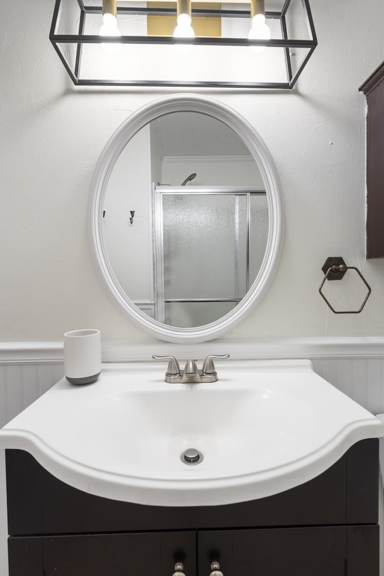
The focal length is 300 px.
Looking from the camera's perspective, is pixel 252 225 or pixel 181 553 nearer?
pixel 181 553

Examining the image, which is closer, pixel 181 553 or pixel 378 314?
pixel 181 553

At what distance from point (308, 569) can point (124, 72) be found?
1374mm

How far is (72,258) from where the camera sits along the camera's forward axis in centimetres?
99

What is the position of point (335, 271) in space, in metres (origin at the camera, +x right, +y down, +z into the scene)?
(0.48, -0.05, 1.00)

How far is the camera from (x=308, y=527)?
58 cm

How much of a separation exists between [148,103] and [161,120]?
64 millimetres

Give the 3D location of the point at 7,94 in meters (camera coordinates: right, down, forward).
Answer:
(-0.60, -0.63, 0.97)

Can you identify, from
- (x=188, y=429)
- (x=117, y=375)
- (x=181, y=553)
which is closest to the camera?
(x=181, y=553)

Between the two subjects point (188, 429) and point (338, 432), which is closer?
point (338, 432)

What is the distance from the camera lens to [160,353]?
0.99 metres

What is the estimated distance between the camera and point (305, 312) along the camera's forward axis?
102 centimetres

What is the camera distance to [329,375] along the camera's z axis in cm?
102

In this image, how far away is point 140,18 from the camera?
96cm

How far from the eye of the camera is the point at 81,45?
958mm

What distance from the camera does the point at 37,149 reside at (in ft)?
3.21

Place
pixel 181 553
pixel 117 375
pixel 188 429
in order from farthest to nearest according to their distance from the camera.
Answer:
pixel 117 375
pixel 188 429
pixel 181 553

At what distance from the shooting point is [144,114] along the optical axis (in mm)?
971

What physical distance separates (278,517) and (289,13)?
139cm

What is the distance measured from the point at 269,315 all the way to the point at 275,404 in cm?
32

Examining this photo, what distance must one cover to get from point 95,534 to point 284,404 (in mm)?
486

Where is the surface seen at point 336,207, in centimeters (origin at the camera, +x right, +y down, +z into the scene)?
(48, -27, 100)

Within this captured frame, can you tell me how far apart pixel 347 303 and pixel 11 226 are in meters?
1.15
